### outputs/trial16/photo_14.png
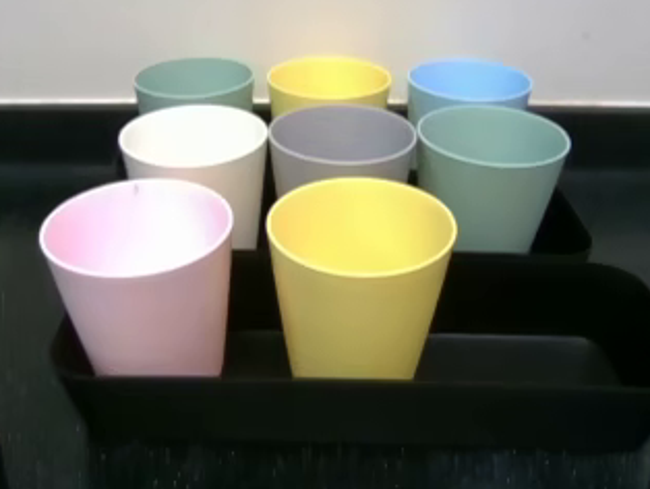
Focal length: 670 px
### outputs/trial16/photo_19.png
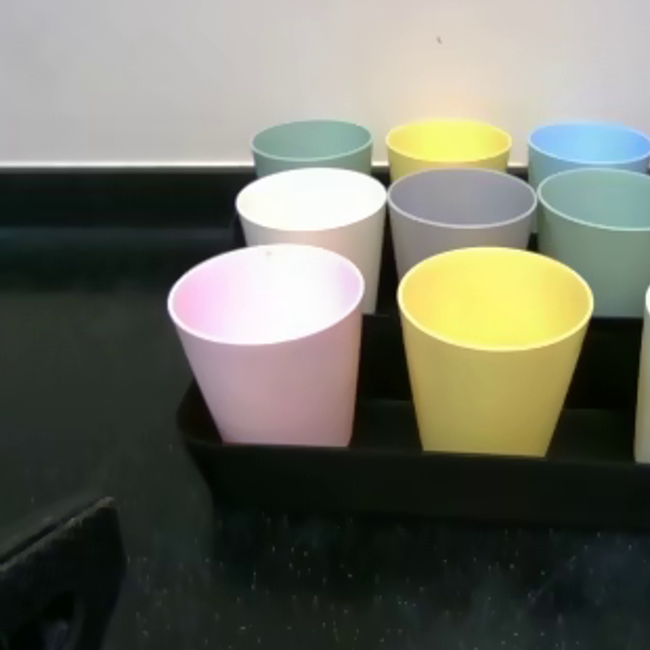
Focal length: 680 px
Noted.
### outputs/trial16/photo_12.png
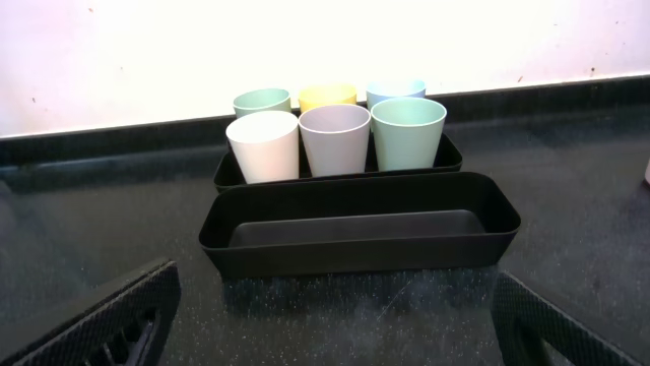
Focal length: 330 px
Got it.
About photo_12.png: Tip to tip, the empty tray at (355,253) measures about 267 millimeters.
